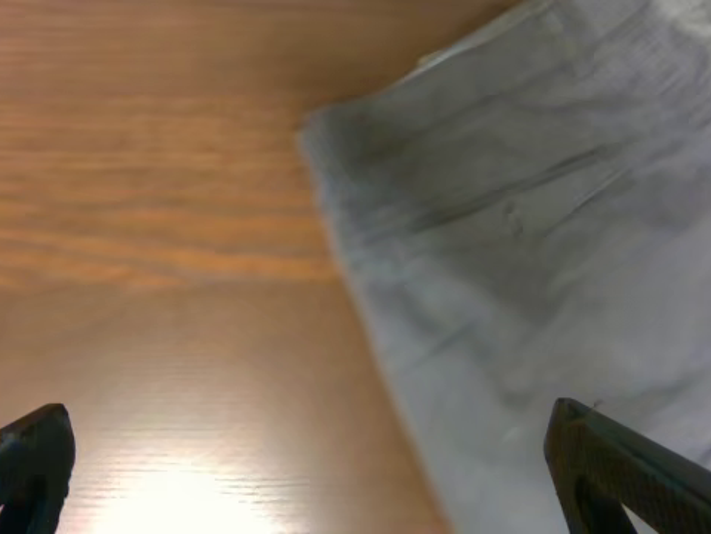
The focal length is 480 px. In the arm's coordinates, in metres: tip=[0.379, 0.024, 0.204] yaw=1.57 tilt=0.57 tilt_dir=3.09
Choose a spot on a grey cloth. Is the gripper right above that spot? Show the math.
Grey cloth: at (551, 200)
Spot straight below the gripper: (294, 367)
Error right in the image ≈ 0.159 m
Error up in the image ≈ 0.104 m
Image right, in the arm's axes = (cos(yaw), sin(yaw)) = (cos(1.57), sin(1.57)) = (0.001, 1.000)
Image up, in the arm's axes = (-sin(yaw), cos(yaw)) = (-1.000, 0.001)
Move = error right × image right + error up × image up = 0.159 × (0.001, 1.000) + 0.104 × (-1.000, 0.001) = (-0.104, 0.159) m
Target = tip + move = (0.379, 0.024) + (-0.104, 0.159) = (0.275, 0.183) m
Distance to move = √((-0.104)² + 0.159²) = 0.190 m
Lined up (within 0.02 m)? 0.190 ≥ 0.02, so no
